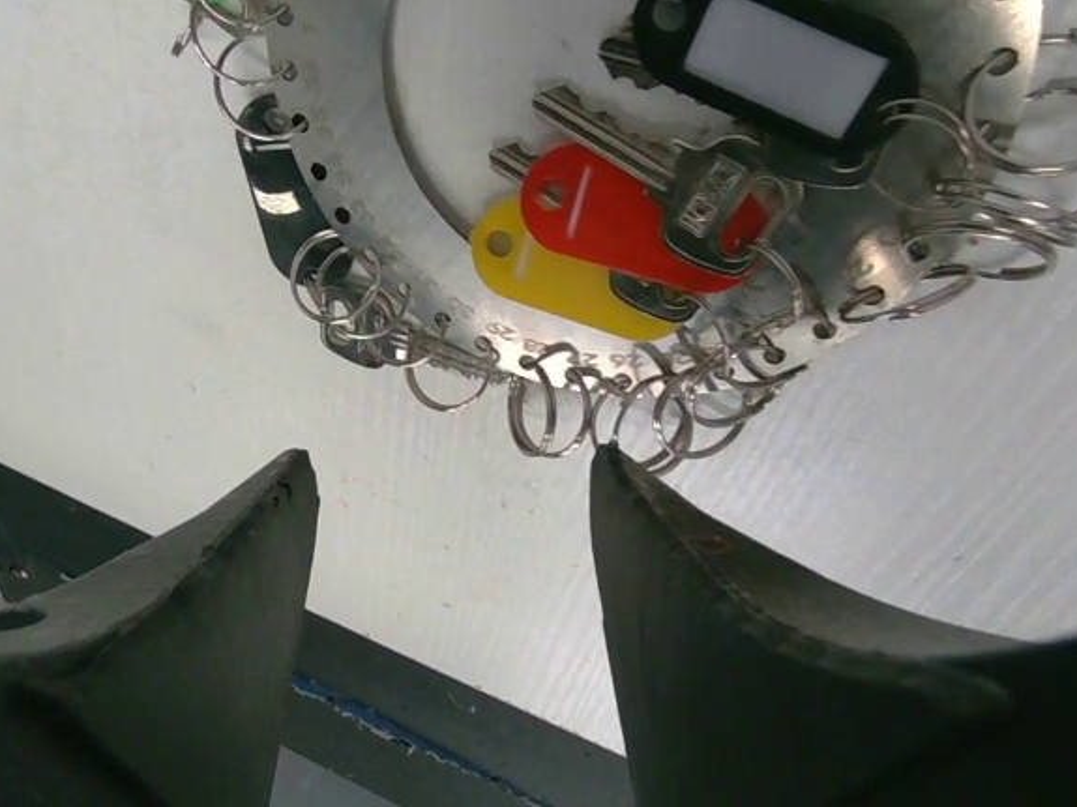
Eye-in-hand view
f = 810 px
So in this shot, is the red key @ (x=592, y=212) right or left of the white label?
left
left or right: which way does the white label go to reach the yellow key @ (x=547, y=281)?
left
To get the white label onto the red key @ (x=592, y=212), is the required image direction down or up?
down
